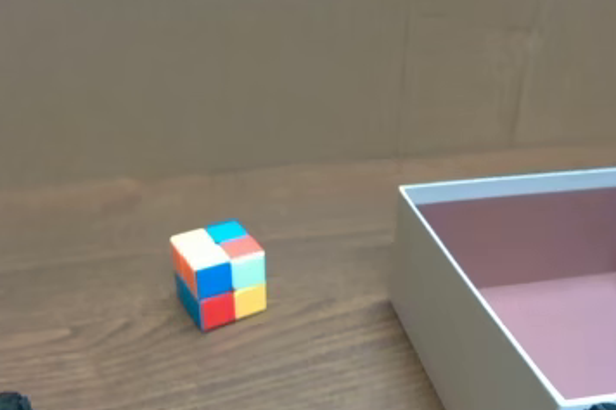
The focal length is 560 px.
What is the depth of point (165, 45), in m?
0.542
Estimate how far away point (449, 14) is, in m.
0.580
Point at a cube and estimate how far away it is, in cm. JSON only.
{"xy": [217, 253], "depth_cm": 37.0}
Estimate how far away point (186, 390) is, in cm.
33.3
